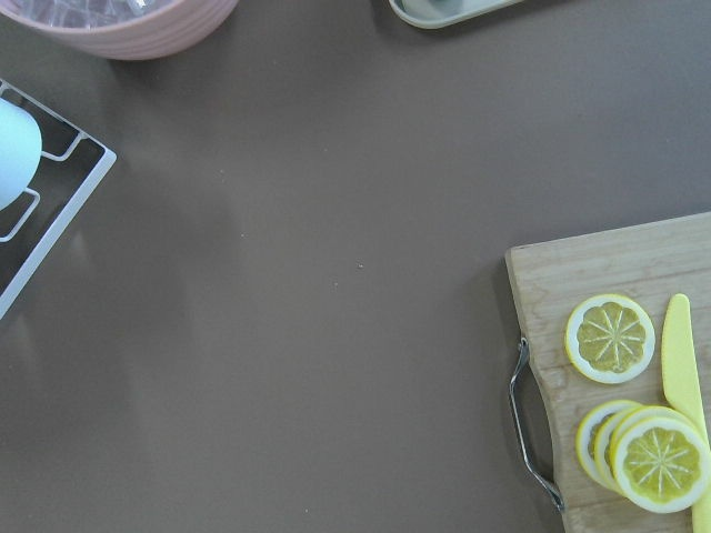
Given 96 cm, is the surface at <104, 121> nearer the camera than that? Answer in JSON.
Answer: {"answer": true}
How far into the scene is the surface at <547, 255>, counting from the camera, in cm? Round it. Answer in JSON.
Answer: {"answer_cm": 35}
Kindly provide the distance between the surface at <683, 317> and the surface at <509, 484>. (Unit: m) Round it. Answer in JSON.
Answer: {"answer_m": 0.16}
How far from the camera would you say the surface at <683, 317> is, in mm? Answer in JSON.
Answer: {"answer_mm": 342}
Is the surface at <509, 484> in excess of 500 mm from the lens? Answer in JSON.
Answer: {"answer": false}
